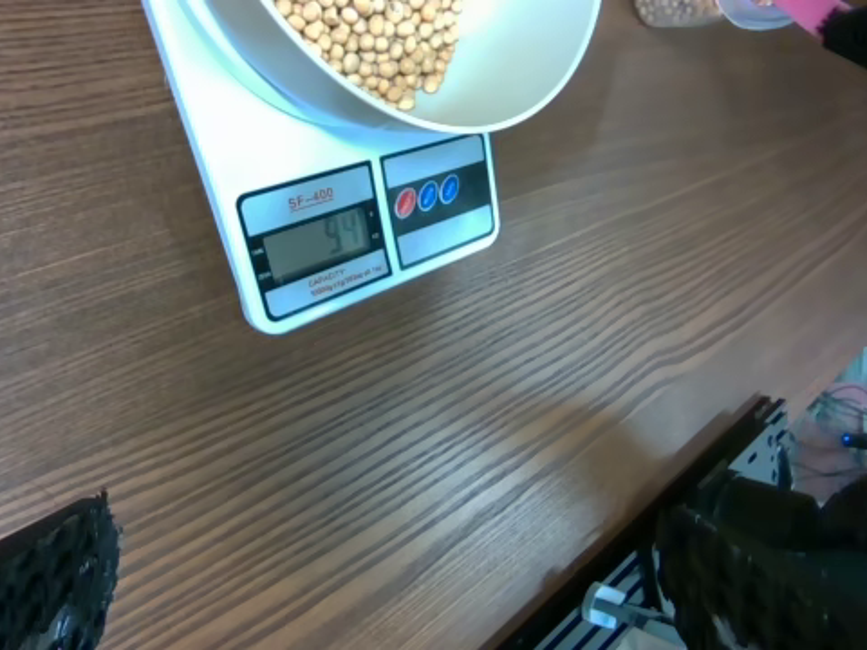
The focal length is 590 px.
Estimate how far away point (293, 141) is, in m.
0.243
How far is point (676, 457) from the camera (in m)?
0.482
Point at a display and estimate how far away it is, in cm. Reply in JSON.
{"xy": [326, 241], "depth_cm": 26.1}
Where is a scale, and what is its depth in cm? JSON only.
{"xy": [354, 206], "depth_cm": 26.7}
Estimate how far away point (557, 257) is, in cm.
37.6
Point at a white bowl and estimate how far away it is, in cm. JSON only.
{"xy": [522, 44], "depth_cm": 24.2}
